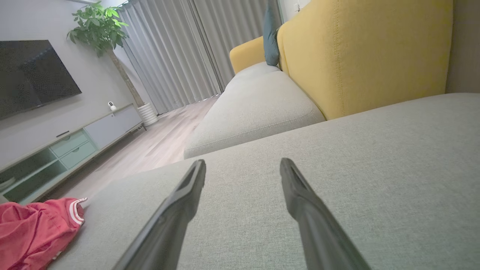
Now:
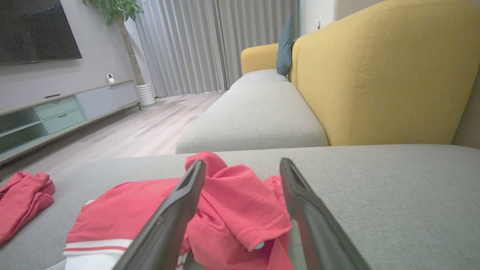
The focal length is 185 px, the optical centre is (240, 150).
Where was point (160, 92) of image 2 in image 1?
[161, 109]
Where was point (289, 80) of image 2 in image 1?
[280, 69]
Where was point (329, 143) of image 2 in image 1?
[325, 118]
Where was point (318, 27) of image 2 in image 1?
[298, 11]
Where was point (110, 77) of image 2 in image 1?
[111, 105]
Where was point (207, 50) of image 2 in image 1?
[196, 59]
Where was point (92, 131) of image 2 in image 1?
[106, 159]
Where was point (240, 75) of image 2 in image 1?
[232, 75]
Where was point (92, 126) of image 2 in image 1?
[105, 154]
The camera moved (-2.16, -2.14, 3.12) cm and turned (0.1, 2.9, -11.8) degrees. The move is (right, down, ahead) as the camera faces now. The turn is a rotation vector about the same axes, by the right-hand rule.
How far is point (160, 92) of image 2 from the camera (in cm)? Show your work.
Match in image 1: (161, 109)
Lens distortion: small
Corrected for the turn = (161, 109) rotated by (-0.1, -2.9, 11.8) degrees = (160, 92)
Parallax in x = 160 − 160 = 0 px, too small to triangulate
Depth ≈ 405.4 cm
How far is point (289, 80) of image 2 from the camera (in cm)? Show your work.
Match in image 1: (280, 69)
Lens distortion: small
Corrected for the turn = (280, 69) rotated by (-0.1, -2.9, 11.8) degrees = (286, 79)
Parallax in x = 286 − 289 = -3 px, too small to triangulate
Depth ≈ 182.7 cm
